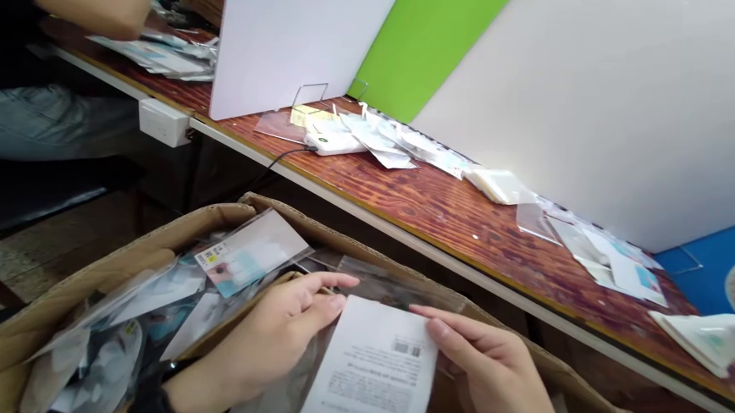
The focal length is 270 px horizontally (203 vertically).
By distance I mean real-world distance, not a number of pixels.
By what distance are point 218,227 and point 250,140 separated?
0.20 metres

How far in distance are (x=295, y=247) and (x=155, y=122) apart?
39.5 centimetres

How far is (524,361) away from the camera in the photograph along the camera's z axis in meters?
0.23

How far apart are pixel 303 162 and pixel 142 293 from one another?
1.068 feet

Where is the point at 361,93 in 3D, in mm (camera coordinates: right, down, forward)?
(-21, -522, 864)

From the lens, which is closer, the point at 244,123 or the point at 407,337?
the point at 407,337

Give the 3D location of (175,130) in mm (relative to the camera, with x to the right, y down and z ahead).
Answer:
(-353, -183, 436)

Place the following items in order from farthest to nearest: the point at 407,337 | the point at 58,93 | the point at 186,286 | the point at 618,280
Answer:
the point at 618,280 > the point at 58,93 > the point at 186,286 > the point at 407,337

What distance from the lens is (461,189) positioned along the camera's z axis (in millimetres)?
665

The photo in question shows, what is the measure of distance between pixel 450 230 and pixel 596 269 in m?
0.36

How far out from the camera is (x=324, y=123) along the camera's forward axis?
60.5 cm

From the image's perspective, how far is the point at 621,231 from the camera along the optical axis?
2.811ft

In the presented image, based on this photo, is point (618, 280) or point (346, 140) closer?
point (346, 140)

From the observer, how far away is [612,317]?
51.9 centimetres

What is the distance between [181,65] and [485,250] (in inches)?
31.15

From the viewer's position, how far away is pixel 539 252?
0.59 meters

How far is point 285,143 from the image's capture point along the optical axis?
0.48m

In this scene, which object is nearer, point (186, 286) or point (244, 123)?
point (186, 286)

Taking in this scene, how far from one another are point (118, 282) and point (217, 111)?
357mm

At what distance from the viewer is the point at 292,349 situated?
0.19m

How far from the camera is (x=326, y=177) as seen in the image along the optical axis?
0.46m

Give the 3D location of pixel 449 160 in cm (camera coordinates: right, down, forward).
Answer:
(22.1, -16.6, 72.5)

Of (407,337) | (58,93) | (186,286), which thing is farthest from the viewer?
(58,93)
